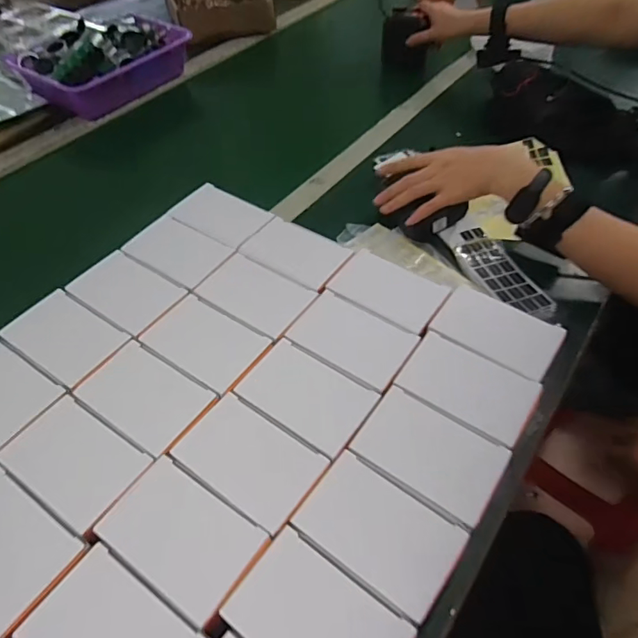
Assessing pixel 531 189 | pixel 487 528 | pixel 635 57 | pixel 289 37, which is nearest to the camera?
pixel 487 528

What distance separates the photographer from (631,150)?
0.748 metres

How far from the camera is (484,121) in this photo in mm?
807

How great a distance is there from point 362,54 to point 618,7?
732mm

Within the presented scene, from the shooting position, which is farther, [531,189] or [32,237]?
[32,237]

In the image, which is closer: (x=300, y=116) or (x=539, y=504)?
(x=539, y=504)

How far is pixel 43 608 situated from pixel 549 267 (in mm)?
606

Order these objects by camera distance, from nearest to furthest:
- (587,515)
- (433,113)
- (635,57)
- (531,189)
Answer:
(531,189) < (433,113) < (635,57) < (587,515)

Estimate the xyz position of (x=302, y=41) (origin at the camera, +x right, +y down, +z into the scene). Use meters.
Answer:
(-0.041, -0.695, 1.259)

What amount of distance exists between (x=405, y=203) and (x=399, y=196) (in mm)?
11

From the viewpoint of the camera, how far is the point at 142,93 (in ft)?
3.039

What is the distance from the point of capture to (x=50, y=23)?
1.150 meters

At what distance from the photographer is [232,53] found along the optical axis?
108.5 cm

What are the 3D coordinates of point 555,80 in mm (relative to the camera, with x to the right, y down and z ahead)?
(363, -364, 753)

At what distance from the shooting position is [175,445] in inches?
13.88

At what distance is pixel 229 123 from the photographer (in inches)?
50.11

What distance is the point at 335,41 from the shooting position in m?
1.304

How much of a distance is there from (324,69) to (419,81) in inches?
15.57

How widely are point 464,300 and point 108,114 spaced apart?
0.769 meters

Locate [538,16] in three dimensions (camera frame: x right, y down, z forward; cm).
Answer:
(35.8, -49.1, 80.5)

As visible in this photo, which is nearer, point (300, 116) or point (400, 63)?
point (400, 63)

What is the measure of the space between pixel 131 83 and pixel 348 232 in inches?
21.20

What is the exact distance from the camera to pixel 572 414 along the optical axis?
3.456 feet
